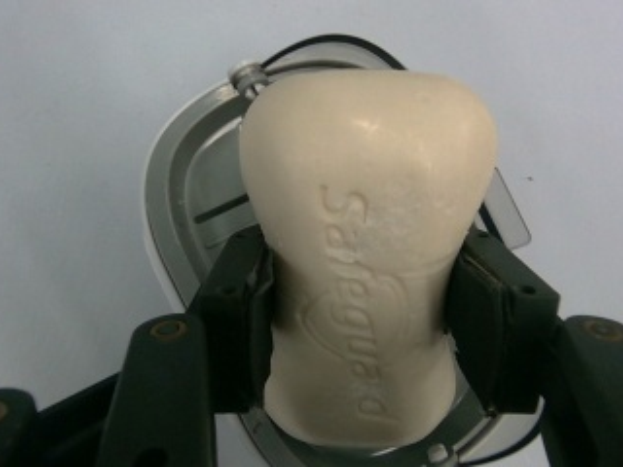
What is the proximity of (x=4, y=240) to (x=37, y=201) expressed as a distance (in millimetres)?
17

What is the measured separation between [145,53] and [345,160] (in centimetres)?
12.6

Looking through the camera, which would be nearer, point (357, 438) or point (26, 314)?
point (357, 438)

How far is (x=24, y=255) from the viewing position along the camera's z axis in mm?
151

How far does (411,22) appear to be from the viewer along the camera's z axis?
17.5 centimetres

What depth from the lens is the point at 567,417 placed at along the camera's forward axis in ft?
0.20

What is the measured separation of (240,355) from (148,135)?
11.4cm

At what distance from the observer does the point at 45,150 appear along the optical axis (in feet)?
0.51

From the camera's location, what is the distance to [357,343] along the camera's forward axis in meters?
0.09

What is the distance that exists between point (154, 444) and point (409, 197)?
5.2 centimetres

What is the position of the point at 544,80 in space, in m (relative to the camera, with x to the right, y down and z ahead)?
(0.102, -0.067, 0.181)

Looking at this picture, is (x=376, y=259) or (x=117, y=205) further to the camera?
(x=117, y=205)

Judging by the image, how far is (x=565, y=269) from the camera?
0.17m

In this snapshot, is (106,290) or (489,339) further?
(106,290)

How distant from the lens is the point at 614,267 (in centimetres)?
17.8

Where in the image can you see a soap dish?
[164, 195]

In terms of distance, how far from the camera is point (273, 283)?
0.09 metres

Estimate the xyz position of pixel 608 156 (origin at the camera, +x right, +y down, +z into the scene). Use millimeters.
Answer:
(131, -34, 182)

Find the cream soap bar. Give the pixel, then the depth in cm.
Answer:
(368,222), 7.5 cm
